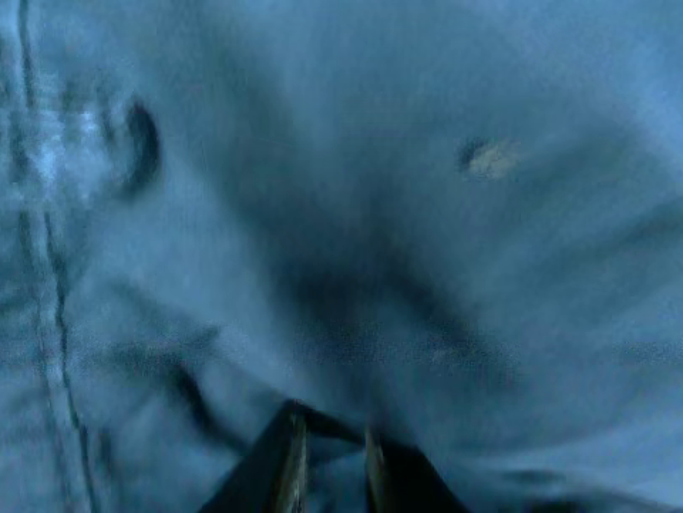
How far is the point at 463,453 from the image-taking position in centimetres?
11.4

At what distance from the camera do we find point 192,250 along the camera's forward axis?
0.089m

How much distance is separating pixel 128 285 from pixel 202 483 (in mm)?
47

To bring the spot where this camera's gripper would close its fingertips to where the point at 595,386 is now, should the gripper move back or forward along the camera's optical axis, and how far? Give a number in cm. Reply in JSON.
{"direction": "forward", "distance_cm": 2.0}

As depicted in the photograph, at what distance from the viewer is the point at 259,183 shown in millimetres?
91

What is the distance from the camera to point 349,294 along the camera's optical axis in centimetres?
10.0

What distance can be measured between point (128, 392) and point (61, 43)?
0.066m

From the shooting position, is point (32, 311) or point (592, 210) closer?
point (32, 311)

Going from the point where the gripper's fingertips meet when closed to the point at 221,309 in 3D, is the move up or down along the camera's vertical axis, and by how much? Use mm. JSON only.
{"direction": "up", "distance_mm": 23}

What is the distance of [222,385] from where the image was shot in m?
0.097

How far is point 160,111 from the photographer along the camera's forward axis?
8.3cm

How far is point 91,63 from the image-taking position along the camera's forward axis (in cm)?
7.8

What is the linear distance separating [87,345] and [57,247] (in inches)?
0.79

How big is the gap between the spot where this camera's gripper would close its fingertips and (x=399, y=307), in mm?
28

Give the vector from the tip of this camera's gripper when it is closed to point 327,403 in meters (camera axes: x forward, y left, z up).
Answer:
(0.007, 0.002, 0.001)

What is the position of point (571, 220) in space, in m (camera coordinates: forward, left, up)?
(0.105, -0.052, 0.008)

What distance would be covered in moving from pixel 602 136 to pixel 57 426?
0.129m

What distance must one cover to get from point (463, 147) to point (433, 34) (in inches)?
0.90

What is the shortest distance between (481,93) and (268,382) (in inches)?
2.95

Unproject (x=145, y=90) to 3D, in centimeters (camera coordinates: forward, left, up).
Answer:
(8.1, 3.5, 2.9)

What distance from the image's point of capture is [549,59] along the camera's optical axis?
95 millimetres

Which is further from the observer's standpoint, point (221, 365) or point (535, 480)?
point (535, 480)

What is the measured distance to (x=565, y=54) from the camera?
0.313 ft

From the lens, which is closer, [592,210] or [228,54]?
[228,54]

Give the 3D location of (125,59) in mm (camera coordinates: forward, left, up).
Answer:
(79, 37, 34)
